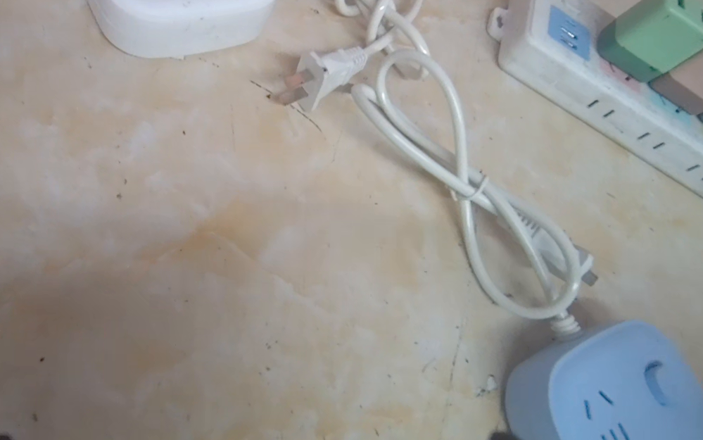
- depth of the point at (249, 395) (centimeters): 20
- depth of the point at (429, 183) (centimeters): 29
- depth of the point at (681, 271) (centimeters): 36
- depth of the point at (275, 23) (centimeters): 28
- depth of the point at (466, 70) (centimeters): 34
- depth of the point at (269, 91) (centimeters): 26
